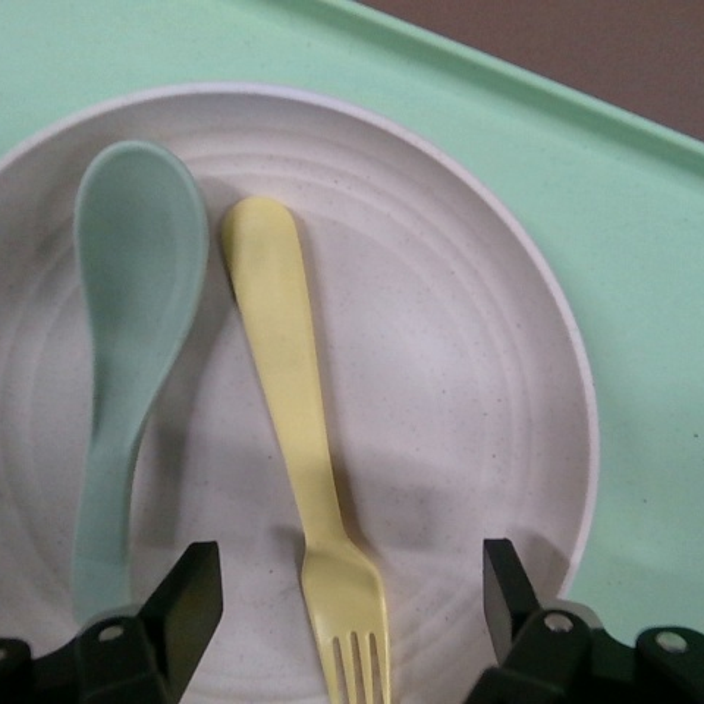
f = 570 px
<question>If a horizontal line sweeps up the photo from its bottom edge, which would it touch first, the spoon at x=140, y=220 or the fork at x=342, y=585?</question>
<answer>the fork</answer>
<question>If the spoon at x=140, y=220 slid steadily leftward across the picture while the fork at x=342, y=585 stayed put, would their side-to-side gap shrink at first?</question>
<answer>no</answer>
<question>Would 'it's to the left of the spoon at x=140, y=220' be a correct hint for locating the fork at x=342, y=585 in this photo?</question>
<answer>no</answer>
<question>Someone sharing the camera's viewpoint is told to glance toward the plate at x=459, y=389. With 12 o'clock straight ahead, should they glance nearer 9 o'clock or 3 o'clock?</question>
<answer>3 o'clock</answer>
